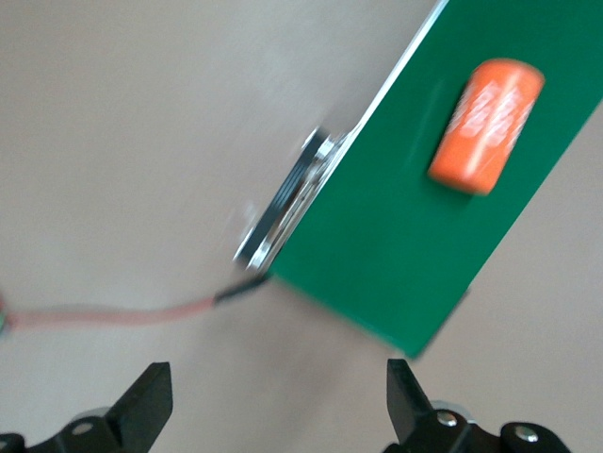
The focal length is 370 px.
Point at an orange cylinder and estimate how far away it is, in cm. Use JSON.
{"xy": [503, 89], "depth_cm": 25.5}
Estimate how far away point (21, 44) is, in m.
0.306
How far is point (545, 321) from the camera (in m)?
0.396
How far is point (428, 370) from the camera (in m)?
0.392
